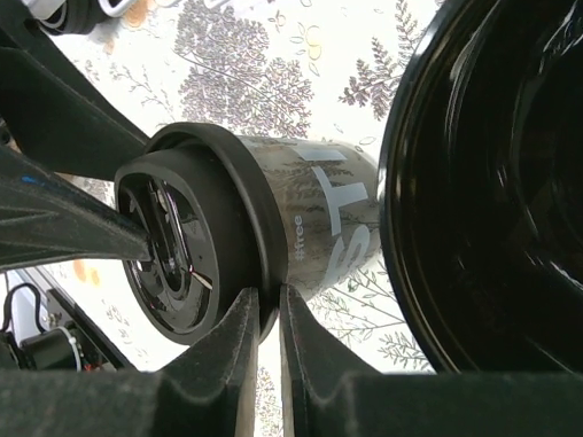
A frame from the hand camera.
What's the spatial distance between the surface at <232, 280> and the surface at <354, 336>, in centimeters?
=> approx. 12 cm
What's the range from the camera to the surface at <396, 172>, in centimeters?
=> approx. 8 cm
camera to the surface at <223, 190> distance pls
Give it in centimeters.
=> approx. 14 cm
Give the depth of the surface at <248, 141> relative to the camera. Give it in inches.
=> approx. 7 in
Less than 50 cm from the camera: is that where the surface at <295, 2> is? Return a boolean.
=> true
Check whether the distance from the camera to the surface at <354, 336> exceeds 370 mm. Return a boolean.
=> false
